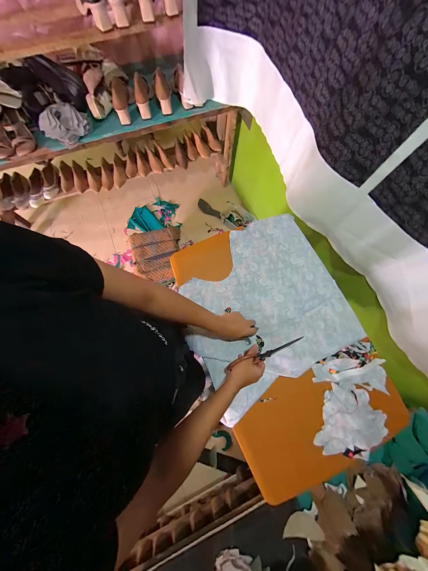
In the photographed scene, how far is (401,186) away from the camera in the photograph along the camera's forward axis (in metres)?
0.49

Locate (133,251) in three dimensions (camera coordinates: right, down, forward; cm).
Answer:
(-47.3, -20.0, 113.8)

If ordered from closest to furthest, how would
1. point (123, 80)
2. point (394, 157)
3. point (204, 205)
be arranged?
1. point (394, 157)
2. point (123, 80)
3. point (204, 205)

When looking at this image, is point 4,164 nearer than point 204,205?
Yes

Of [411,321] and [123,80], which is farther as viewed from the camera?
[123,80]

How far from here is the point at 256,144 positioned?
121.0 cm

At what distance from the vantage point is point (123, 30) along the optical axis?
75.9cm

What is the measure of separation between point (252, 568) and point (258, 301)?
70.5 centimetres

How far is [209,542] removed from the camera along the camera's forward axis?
54.4 centimetres

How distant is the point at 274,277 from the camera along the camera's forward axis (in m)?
0.64

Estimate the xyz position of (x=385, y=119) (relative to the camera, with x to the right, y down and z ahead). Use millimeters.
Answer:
(401, -387, 450)

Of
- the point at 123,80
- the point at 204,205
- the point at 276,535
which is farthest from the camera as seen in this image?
the point at 204,205

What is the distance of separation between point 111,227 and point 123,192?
0.31m

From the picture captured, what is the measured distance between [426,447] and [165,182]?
202.4 cm

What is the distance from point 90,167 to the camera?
1.31m

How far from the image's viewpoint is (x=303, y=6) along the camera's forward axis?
582 millimetres

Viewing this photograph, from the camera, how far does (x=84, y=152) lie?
1.52 m

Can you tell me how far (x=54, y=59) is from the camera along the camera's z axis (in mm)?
800

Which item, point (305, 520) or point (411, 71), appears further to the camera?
point (305, 520)

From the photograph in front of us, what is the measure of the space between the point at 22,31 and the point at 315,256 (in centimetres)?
156.8

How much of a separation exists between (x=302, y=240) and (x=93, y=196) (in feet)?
5.38

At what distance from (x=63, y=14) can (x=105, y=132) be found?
42.1cm

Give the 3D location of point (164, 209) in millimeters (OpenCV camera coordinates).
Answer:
(-392, -607, 1540)
